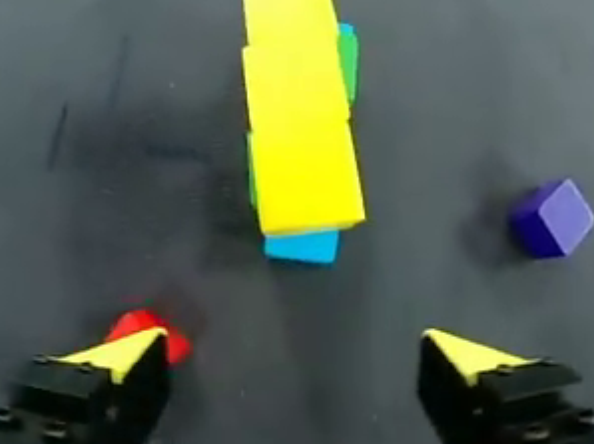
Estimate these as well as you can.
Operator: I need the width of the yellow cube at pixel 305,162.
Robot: Around 30 millimeters, I'd say.
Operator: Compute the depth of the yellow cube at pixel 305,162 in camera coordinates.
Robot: Roughly 125 millimeters.
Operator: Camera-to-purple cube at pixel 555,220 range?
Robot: Around 182 millimeters.
